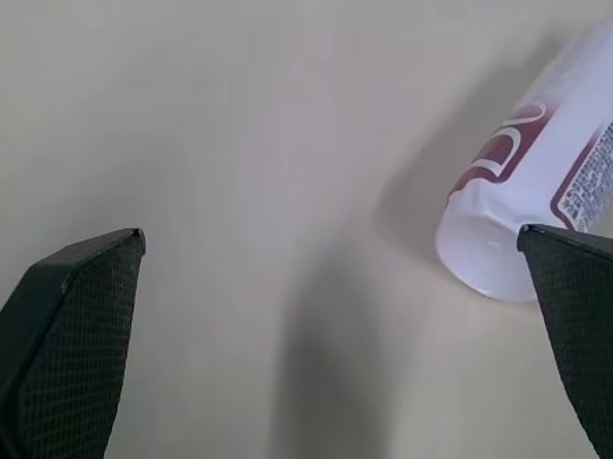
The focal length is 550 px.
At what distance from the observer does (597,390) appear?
0.264 ft

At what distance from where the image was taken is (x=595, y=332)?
0.264 feet

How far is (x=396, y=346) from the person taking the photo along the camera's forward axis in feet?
0.49

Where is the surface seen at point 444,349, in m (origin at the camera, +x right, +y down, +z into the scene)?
(0.037, 0.032, 0.149)

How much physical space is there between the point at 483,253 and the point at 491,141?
0.03 m

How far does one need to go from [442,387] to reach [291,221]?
0.221ft

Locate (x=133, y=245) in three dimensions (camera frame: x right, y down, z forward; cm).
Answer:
(-3.1, 0.3, 9.7)

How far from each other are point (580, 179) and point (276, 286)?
88mm

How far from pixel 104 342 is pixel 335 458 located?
0.240 ft

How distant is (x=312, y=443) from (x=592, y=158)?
0.352ft

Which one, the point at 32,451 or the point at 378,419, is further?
the point at 378,419

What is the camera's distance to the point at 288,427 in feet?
0.44

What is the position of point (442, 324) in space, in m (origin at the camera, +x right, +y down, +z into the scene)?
(0.037, 0.026, 0.155)

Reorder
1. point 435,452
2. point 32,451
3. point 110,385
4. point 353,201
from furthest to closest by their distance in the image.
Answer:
point 353,201
point 435,452
point 110,385
point 32,451

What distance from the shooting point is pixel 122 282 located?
8.8 centimetres

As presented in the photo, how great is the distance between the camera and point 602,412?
0.260 feet

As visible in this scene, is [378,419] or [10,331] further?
[378,419]

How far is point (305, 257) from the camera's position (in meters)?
0.17

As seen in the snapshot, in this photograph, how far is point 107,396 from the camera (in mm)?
77

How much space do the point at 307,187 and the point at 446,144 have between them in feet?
0.18

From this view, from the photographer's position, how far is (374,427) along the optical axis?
5.30 inches

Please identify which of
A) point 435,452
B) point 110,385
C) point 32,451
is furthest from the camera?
point 435,452

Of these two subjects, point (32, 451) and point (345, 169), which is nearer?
point (32, 451)
